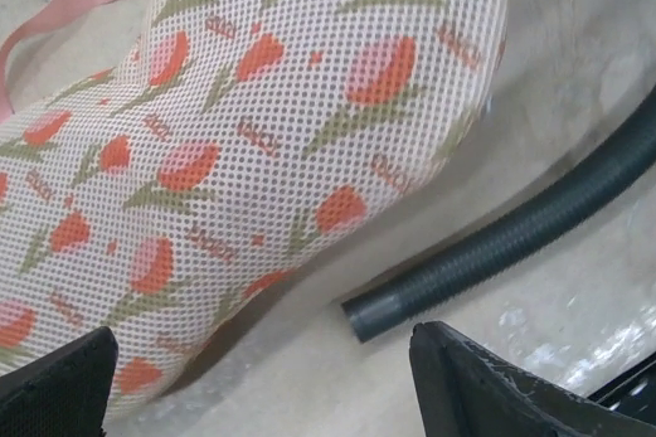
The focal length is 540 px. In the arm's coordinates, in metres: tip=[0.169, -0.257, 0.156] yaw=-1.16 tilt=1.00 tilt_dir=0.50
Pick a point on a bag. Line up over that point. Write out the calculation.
Bag: at (164, 187)
Spot straight below the gripper: (319, 332)
Gap right in the image: about -0.058 m
Gap up in the image: about 0.060 m
Image right, in the arm's axes = (cos(yaw), sin(yaw)) = (cos(-1.16), sin(-1.16)) = (0.399, -0.917)
Image up, in the arm's axes = (-sin(yaw), cos(yaw)) = (0.917, 0.399)
Move = gap right * image right + gap up * image up = -0.058 * (0.399, -0.917) + 0.060 * (0.917, 0.399) = (0.032, 0.077) m
Goal = tip + move = (0.169, -0.257) + (0.032, 0.077) = (0.201, -0.180) m
Length of the move = sqrt(0.032^2 + 0.077^2) = 0.083 m
Lined up already (within 0.02 m)? 0.083 >= 0.02, so no
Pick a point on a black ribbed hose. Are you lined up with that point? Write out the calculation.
Black ribbed hose: at (605, 174)
Spot straight below the gripper: (319, 332)
Gap right in the image: about 0.141 m
Gap up in the image: about 0.075 m
Image right, in the arm's axes = (cos(yaw), sin(yaw)) = (cos(-1.16), sin(-1.16)) = (0.399, -0.917)
Image up, in the arm's axes = (-sin(yaw), cos(yaw)) = (0.917, 0.399)
Move = gap right * image right + gap up * image up = 0.141 * (0.399, -0.917) + 0.075 * (0.917, 0.399) = (0.125, -0.099) m
Goal = tip + move = (0.169, -0.257) + (0.125, -0.099) = (0.294, -0.356) m
Length of the move = sqrt(0.125^2 + (-0.099)^2) = 0.159 m
Lined up (within 0.02 m)? 0.159 >= 0.02, so no
